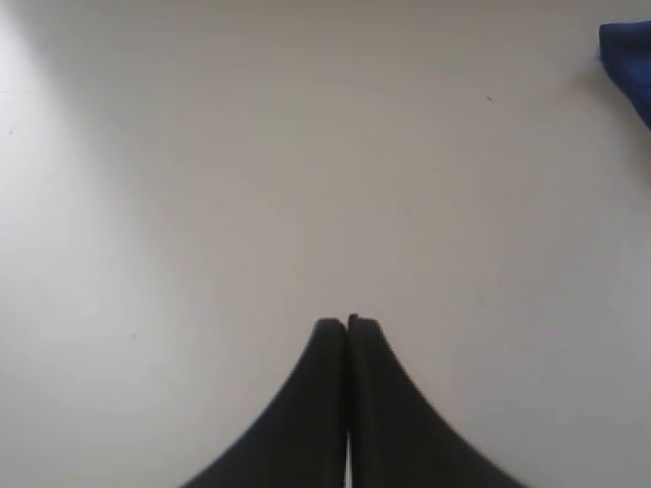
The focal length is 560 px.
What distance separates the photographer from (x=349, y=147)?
0.367 meters

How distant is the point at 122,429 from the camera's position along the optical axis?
0.248 metres

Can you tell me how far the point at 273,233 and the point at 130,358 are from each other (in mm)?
98

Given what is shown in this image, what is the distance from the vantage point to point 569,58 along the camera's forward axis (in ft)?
1.348

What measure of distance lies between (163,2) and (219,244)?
381 mm

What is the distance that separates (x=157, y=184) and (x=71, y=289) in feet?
0.289

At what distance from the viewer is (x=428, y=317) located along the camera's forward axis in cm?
26.7

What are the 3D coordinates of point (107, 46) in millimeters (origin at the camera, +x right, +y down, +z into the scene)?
(-202, -184, 520)

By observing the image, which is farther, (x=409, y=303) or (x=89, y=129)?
(x=89, y=129)

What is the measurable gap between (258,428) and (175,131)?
1.172ft

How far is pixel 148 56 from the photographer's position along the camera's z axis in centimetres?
49.6

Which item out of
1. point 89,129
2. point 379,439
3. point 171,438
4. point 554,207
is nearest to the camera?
point 379,439

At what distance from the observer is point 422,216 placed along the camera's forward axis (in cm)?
31.3

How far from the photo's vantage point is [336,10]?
1.702 ft

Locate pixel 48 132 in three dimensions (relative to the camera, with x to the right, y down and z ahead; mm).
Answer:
(-207, -84, 424)

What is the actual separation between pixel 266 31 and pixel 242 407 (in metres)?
0.369

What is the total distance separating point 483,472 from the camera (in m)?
0.067

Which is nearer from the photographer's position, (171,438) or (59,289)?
(171,438)

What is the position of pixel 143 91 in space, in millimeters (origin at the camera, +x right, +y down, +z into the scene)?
(-147, -123, 452)

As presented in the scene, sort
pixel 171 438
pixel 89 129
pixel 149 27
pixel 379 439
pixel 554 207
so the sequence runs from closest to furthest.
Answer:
1. pixel 379 439
2. pixel 171 438
3. pixel 554 207
4. pixel 89 129
5. pixel 149 27

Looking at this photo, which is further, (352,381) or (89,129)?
(89,129)

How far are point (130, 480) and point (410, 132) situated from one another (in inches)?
10.08

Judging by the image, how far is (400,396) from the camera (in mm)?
86
